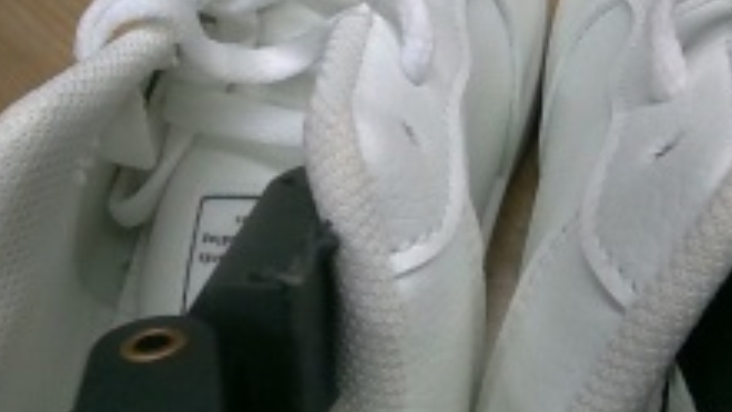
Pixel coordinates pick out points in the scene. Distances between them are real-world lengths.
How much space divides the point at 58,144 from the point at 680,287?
0.078 metres

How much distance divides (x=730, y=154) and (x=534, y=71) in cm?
11.3

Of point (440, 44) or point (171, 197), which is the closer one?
point (440, 44)

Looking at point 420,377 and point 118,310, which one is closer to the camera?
point 420,377

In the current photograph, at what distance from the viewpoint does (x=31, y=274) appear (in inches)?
4.10

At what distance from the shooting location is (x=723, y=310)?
0.074 m

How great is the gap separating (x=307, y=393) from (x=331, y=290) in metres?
0.010

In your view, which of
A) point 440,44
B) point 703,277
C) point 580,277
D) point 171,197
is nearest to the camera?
point 703,277

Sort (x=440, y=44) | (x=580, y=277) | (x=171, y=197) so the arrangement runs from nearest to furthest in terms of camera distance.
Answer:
(x=580, y=277) → (x=440, y=44) → (x=171, y=197)

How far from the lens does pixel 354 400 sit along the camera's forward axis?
0.076 metres

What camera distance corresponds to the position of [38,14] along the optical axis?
256mm

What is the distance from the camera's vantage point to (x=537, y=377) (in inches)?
3.52

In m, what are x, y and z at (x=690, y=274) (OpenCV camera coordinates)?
(0.031, 0.007, 0.067)

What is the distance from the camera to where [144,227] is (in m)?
0.136

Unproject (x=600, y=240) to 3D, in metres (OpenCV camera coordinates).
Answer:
(0.029, 0.004, 0.088)

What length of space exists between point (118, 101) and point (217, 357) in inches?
1.67

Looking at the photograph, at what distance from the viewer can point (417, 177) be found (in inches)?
3.12

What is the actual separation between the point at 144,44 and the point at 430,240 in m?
0.056

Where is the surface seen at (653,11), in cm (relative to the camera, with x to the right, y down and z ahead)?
(4.1, -2.8, 9.9)

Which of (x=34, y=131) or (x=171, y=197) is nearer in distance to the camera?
(x=34, y=131)

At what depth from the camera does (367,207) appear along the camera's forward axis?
72 millimetres

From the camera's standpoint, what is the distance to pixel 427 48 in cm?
10.1

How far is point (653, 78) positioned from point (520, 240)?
0.098 m
